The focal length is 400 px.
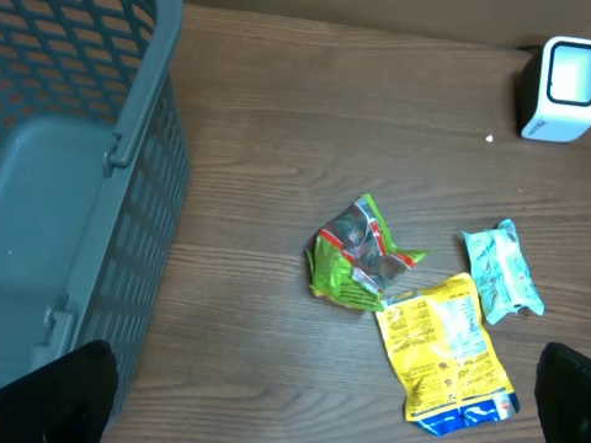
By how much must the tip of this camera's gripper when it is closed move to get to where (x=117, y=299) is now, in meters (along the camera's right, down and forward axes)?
(-0.146, 0.028, 0.230)

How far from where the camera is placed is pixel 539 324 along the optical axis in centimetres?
50.1

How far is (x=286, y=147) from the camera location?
0.563 m

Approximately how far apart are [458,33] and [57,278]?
66.2 centimetres

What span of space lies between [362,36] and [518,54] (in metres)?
0.257

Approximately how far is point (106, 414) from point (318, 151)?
0.495m

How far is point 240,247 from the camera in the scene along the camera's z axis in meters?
0.520

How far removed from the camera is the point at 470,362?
1.542 ft

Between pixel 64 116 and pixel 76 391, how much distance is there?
53.4cm

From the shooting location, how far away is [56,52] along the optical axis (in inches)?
15.87

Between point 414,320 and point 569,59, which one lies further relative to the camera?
point 569,59

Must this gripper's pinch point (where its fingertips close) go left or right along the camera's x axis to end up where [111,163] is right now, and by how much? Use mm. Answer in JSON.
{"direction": "left", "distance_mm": 118}

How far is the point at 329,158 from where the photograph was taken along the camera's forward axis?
0.560 metres

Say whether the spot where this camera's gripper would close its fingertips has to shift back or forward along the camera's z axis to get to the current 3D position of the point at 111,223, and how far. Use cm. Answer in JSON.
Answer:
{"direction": "forward", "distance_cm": 15.5}

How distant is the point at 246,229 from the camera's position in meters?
0.528

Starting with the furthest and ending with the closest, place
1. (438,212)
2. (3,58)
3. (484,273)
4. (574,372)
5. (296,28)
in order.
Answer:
(296,28)
(438,212)
(484,273)
(3,58)
(574,372)

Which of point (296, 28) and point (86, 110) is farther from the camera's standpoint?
point (296, 28)

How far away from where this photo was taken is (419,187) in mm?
551

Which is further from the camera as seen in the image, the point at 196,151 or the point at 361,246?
the point at 196,151

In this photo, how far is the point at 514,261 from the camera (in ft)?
1.606

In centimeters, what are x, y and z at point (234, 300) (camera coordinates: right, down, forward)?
(-7.5, 9.8, 50.1)

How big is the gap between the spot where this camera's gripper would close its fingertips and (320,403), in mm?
417

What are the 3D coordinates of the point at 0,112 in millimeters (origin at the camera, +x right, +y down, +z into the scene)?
(-347, -129, 491)

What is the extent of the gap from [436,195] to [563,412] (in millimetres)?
501

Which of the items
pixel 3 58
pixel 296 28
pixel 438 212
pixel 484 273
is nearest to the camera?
pixel 3 58

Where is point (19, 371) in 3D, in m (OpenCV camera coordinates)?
(-0.302, 0.164, 0.453)

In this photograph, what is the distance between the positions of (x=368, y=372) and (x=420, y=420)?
0.078 meters
